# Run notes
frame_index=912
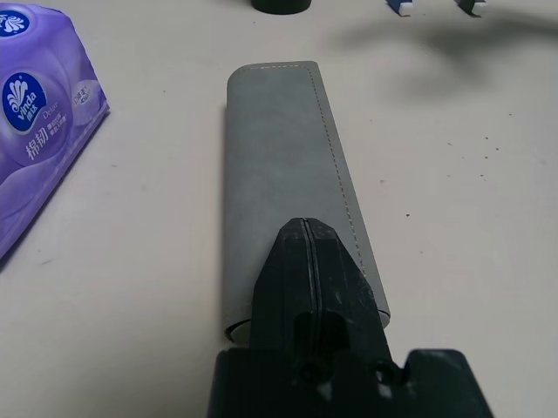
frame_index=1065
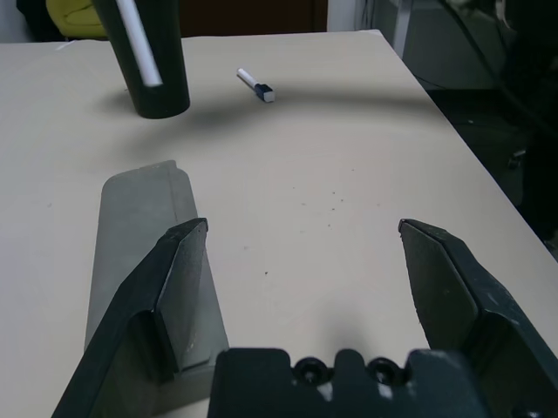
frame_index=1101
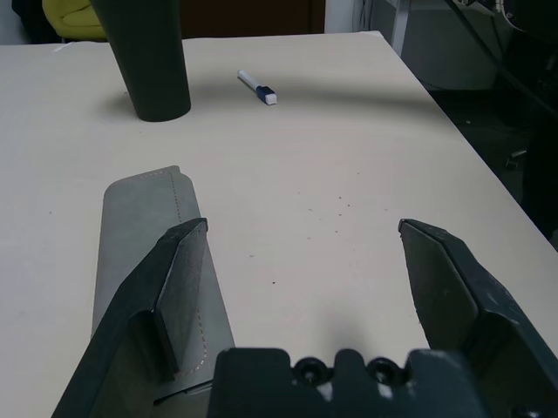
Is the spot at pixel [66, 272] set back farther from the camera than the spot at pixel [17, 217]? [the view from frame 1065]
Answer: nope
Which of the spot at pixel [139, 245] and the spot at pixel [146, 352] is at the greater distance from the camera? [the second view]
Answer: the spot at pixel [139, 245]
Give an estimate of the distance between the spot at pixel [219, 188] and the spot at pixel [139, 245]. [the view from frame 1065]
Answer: ~0.094 m
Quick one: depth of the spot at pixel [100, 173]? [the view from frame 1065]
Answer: ~0.288 m
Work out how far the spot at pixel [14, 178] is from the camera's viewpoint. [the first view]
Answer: ~0.148 m
